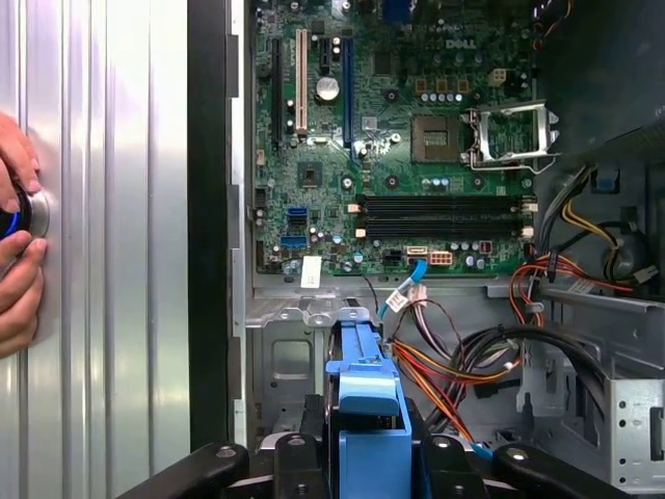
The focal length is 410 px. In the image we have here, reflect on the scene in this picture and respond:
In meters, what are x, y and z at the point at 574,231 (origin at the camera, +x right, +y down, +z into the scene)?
(0.218, -0.022, 0.369)

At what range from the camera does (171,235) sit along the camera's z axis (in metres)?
0.37

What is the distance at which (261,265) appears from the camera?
0.35 meters

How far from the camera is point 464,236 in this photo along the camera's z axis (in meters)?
0.35

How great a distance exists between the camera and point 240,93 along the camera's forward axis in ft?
0.68

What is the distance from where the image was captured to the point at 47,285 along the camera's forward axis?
372mm

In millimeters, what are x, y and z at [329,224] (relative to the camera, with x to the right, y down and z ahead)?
(-2, -27, 355)

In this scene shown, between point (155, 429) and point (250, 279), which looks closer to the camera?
point (250, 279)

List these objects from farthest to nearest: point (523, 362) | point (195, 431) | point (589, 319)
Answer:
point (523, 362) → point (589, 319) → point (195, 431)

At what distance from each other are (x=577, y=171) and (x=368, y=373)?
32.1cm

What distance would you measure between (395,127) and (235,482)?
0.32m

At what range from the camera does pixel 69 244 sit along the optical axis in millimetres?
372

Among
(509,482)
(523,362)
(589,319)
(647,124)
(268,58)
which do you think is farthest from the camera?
(268,58)

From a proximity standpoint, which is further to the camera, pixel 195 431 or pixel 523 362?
pixel 523 362

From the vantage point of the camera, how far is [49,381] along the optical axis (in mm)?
372

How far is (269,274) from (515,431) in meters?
0.27

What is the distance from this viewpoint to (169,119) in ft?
1.22

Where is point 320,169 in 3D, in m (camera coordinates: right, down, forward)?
(-0.010, -0.073, 0.355)

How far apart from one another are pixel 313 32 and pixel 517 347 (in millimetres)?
315

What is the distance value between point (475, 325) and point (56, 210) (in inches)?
15.56

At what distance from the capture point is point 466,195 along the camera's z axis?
1.164 feet

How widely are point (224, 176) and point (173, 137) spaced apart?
8.12 inches
